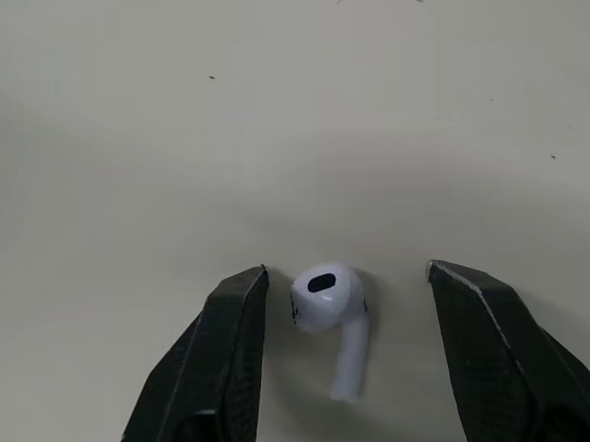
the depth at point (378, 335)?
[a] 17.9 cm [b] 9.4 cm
b
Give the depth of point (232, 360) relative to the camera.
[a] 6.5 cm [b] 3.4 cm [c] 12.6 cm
a
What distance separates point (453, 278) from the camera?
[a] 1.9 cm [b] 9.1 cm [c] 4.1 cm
b
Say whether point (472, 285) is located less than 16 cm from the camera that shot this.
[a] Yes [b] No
a
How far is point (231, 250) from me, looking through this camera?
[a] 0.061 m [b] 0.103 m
b
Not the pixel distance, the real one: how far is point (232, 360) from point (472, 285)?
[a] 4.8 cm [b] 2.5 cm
a
